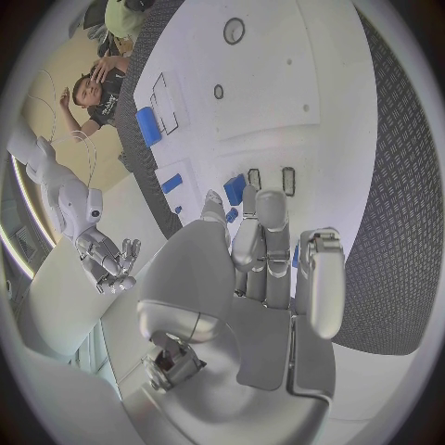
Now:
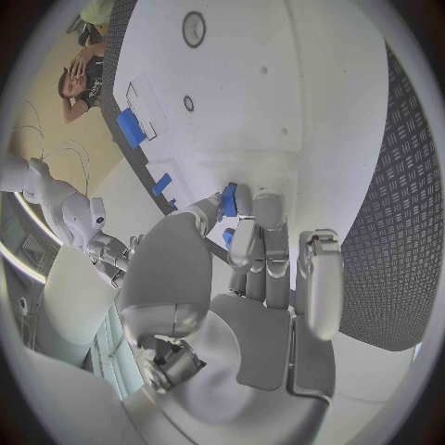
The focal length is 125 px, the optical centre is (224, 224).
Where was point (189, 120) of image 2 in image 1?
[216, 108]
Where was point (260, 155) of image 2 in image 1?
[283, 136]
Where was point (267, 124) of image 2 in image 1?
[291, 104]
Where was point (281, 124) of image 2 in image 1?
[302, 102]
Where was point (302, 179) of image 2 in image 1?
[321, 154]
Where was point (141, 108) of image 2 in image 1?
[166, 100]
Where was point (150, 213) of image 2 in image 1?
[148, 236]
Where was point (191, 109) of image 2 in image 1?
[220, 97]
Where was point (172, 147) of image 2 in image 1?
[189, 145]
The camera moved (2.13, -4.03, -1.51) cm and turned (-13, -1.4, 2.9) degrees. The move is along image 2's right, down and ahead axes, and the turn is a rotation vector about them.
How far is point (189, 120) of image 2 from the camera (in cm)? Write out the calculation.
Match in image 1: (216, 108)
Lens distortion: too large to triangulate
Depth ≈ 10.1 cm
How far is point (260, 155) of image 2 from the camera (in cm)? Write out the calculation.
Match in image 1: (283, 136)
Lens distortion: too large to triangulate
Depth ≈ 9.0 cm
